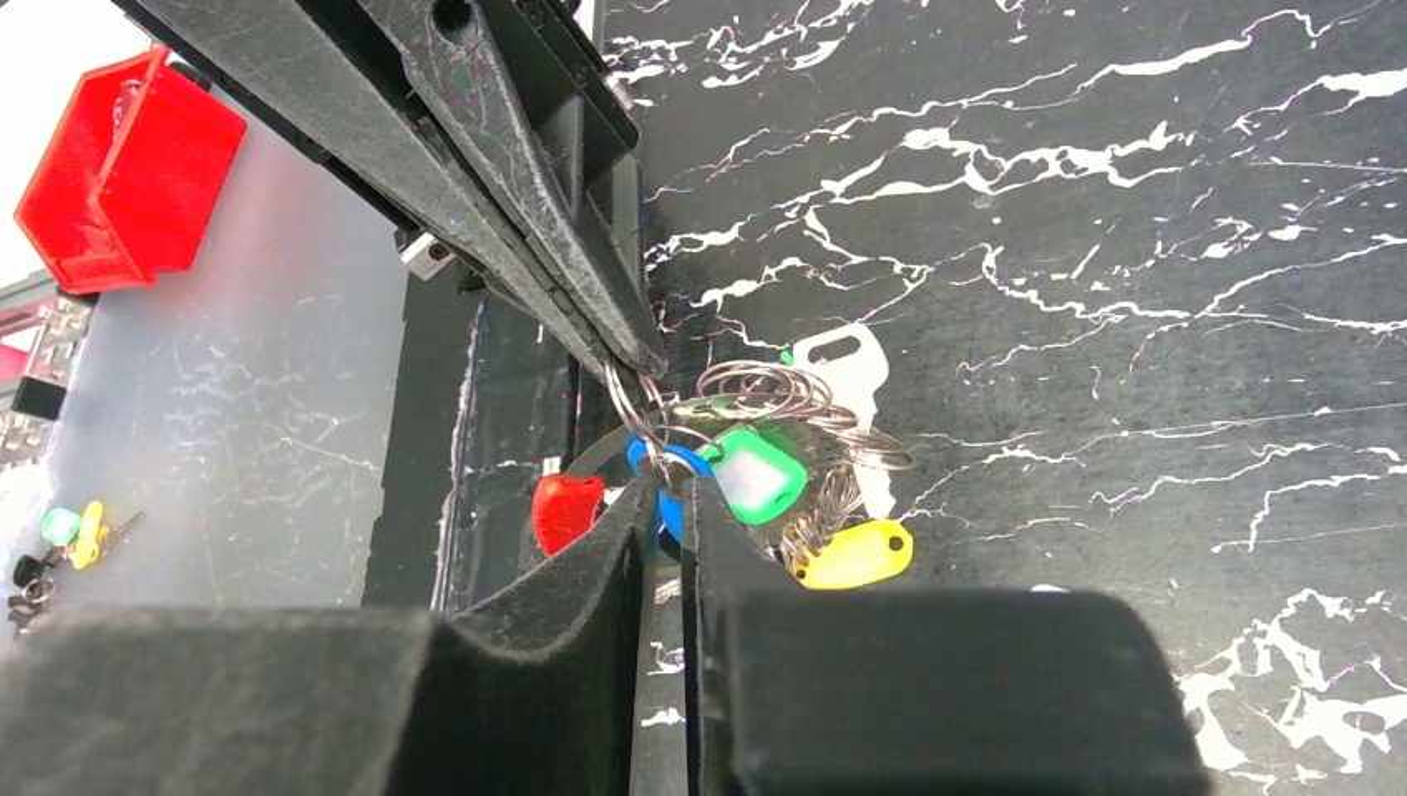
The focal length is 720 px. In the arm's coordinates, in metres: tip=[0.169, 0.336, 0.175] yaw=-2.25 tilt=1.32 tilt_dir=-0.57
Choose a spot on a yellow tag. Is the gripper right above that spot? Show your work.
Yellow tag: at (866, 554)
Going straight down, the gripper lands at: (840, 602)
Offset right in the picture ≈ 0.014 m
Offset up in the picture ≈ 0.015 m
Picture right, in the arm's axes = (cos(yaw), sin(yaw)) = (cos(-2.25), sin(-2.25)) = (-0.628, -0.778)
Picture up, in the arm's axes = (-sin(yaw), cos(yaw)) = (0.778, -0.628)
Move = offset right × picture right + offset up × picture up = 0.014 × (-0.628, -0.778) + 0.015 × (0.778, -0.628) = (0.003, -0.020) m
Target = tip + move = (0.169, 0.336) + (0.003, -0.020) = (0.172, 0.316) m
Length of the move = √(0.003² + (-0.020)²) = 0.02022 m
Lined up (within 0.02 m)? 0.02022 ≥ 0.02, so no
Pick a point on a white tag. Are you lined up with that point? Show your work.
White tag: at (866, 365)
Going straight down, the gripper lands at: (840, 602)
Offset right in the picture ≈ 0.021 m
Offset up in the picture ≈ 0.097 m
Picture right, in the arm's axes = (cos(yaw), sin(yaw)) = (cos(-2.25), sin(-2.25)) = (-0.628, -0.778)
Picture up, in the arm's axes = (-sin(yaw), cos(yaw)) = (0.778, -0.628)
Move = offset right × picture right + offset up × picture up = 0.021 × (-0.628, -0.778) + 0.097 × (0.778, -0.628) = (0.062, -0.077) m
Target = tip + move = (0.169, 0.336) + (0.062, -0.077) = (0.231, 0.259) m
Length of the move = √(0.062² + (-0.077)²) = 0.099 m
Lined up (within 0.02 m)? 0.099 ≥ 0.02, so no
